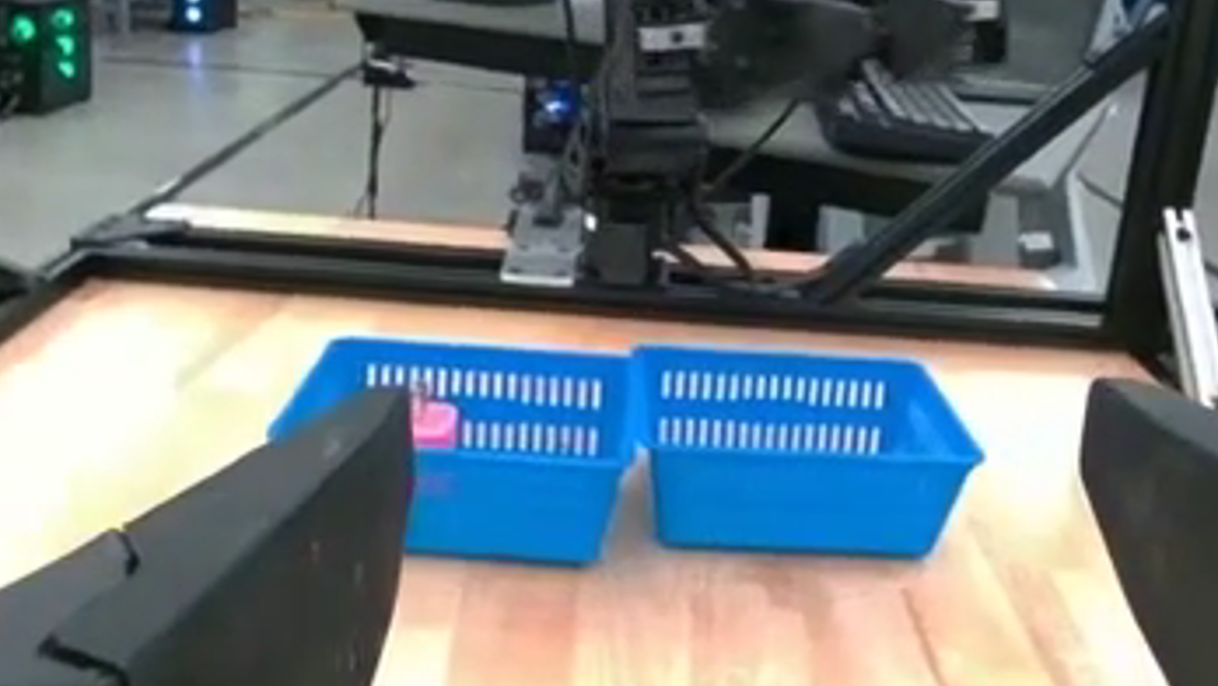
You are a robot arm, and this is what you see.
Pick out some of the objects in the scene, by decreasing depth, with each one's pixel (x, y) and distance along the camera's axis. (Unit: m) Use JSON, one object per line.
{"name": "blue plastic basket", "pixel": [544, 449], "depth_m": 0.566}
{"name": "blue plastic basket", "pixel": [750, 449], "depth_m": 0.482}

